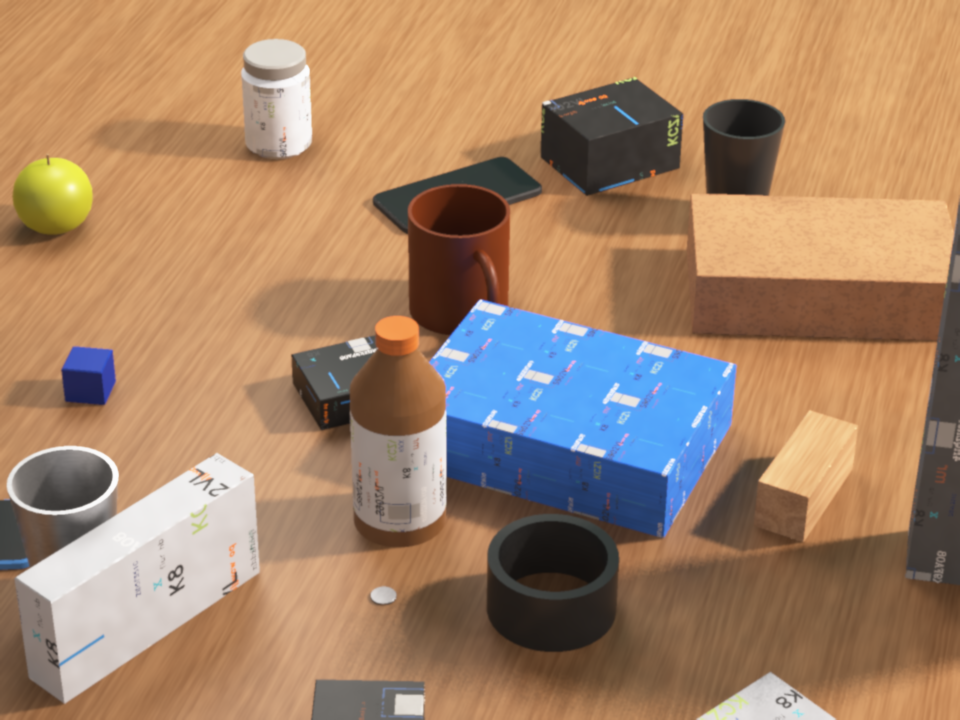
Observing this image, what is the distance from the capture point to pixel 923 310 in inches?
72.26

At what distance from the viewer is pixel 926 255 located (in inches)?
72.91

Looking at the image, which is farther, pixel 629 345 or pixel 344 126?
pixel 344 126

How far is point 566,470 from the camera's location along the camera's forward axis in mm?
1643

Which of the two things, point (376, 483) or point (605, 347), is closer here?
point (376, 483)

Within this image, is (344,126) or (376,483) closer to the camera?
(376,483)

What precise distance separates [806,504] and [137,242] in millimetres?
673

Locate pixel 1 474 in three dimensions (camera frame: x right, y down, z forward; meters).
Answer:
(-0.362, 0.087, 1.695)

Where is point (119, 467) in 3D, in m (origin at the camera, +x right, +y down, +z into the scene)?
(-0.274, 0.082, 1.704)

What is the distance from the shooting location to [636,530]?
5.401 feet

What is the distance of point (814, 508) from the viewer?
163.8 cm

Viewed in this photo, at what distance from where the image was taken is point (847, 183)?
206.0 cm

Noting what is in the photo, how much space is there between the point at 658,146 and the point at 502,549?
0.60 m

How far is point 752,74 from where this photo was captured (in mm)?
2233

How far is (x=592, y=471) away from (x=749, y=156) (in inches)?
16.54

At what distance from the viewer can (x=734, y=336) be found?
185.5 cm

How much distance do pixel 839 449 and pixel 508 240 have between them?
34.2 cm
